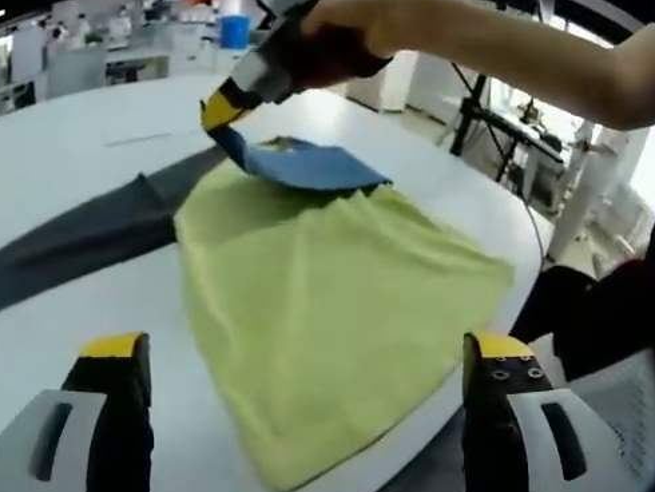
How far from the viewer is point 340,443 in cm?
15.5

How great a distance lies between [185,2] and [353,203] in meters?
6.620

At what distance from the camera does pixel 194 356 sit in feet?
0.581

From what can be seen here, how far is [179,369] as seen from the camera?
0.544ft

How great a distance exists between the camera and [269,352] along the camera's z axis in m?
0.195

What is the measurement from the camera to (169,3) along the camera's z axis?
350.0 centimetres

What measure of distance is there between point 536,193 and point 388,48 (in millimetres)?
2018

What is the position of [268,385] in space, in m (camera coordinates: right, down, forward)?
(-0.039, 0.097, 0.176)

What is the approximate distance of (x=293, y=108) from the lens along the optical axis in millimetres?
661

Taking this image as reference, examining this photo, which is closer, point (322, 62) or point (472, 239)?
point (322, 62)

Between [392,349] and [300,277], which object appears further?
[300,277]

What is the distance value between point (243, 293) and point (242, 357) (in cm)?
5.9

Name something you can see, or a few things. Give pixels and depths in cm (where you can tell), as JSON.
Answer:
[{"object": "strip", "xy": [79, 235], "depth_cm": 21.1}, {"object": "white table", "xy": [26, 170]}]

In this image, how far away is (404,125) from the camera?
3.667 meters

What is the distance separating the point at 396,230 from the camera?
13.63 inches

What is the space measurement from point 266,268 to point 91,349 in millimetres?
185

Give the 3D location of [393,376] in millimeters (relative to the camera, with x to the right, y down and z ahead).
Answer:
(53, 102, 201)

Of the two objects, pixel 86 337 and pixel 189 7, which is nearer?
pixel 86 337
